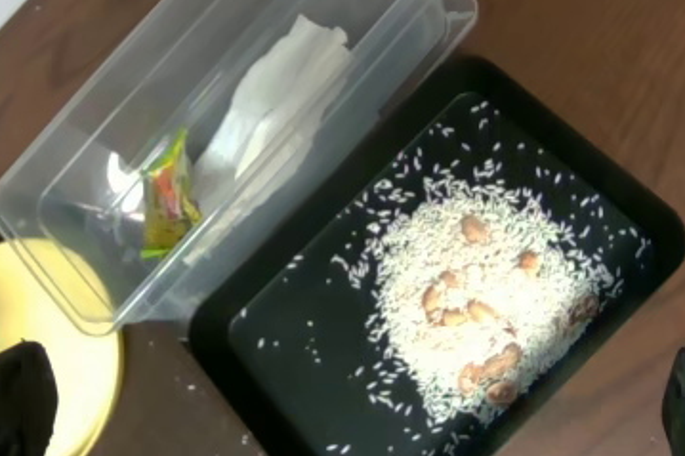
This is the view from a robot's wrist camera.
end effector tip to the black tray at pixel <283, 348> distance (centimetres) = 34
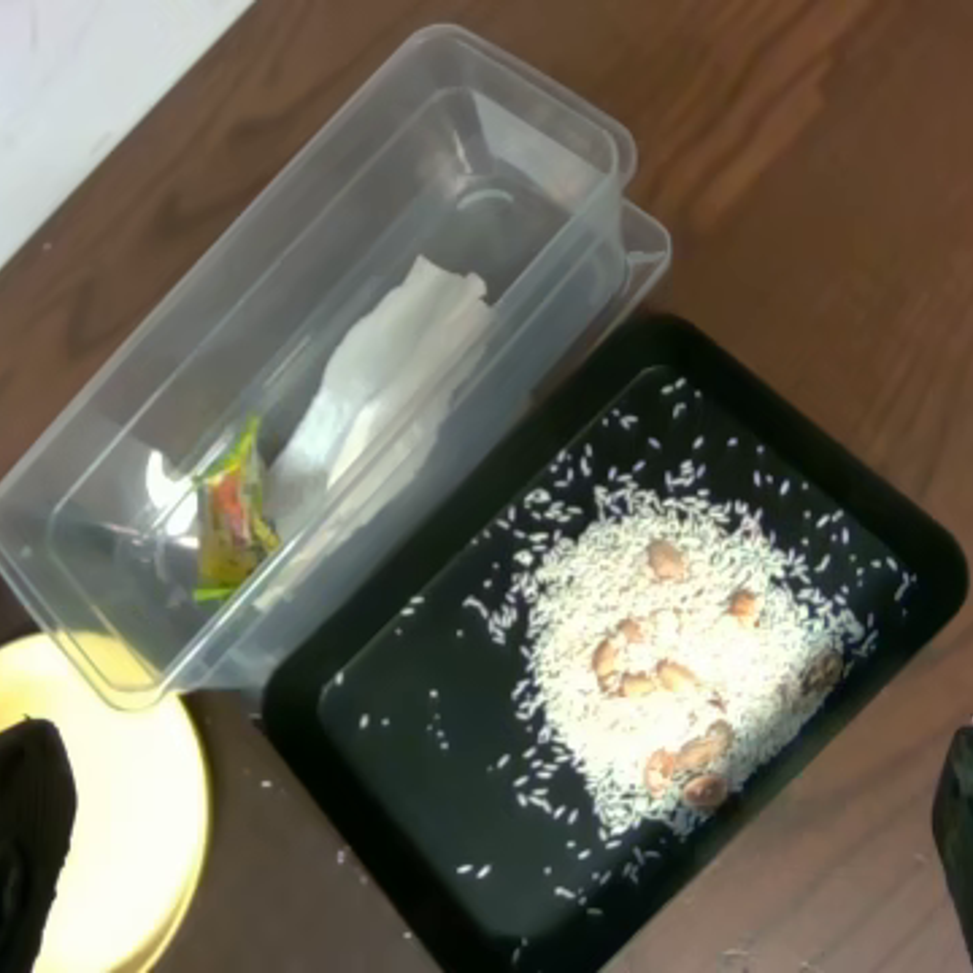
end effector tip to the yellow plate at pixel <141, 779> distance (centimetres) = 41
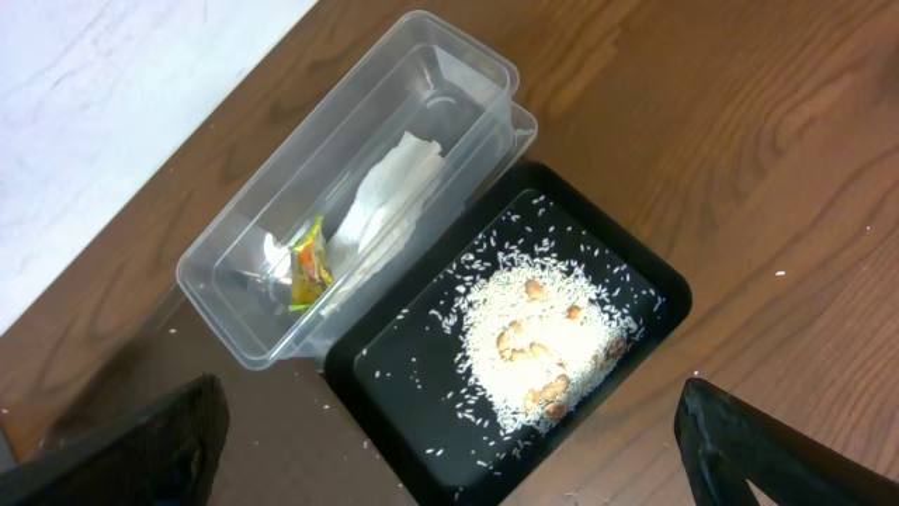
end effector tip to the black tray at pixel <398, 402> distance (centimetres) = 34
